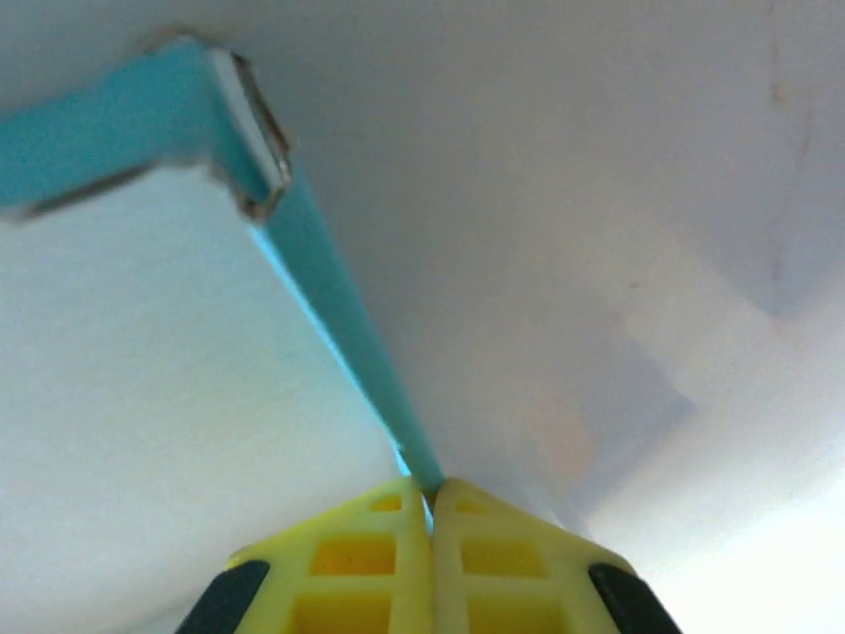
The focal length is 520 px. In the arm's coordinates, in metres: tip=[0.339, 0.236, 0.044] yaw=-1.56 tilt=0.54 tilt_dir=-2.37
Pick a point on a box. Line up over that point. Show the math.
Box: at (338, 317)
Where the gripper would land: (385, 403)
Offset right in the image ≈ -0.006 m
Offset up in the image ≈ 0.028 m
Image right, in the arm's axes = (cos(yaw), sin(yaw)) = (cos(-1.56), sin(-1.56)) = (0.011, -1.000)
Image up, in the arm's axes = (-sin(yaw), cos(yaw)) = (1.000, 0.011)
Move = offset right * image right + offset up * image up = -0.006 * (0.011, -1.000) + 0.028 * (1.000, 0.011) = (0.028, 0.006) m
Goal = tip + move = (0.339, 0.236) + (0.028, 0.006) = (0.367, 0.242) m
Distance to move = sqrt(0.028^2 + 0.006^2) = 0.029 m
Lined up before the move (within 0.02 m)? 0.029 >= 0.02, so no
